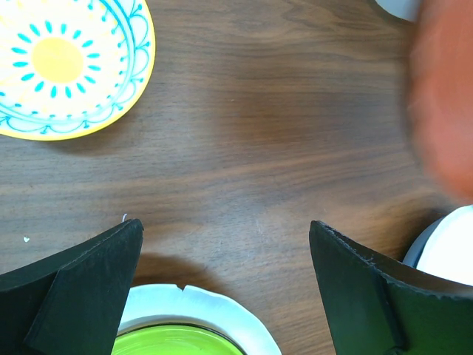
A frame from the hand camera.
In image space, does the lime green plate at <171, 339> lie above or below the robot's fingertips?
below
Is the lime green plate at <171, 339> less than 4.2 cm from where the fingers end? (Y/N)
N
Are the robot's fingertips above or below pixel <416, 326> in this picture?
above
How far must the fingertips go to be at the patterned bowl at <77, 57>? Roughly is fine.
0.16 m
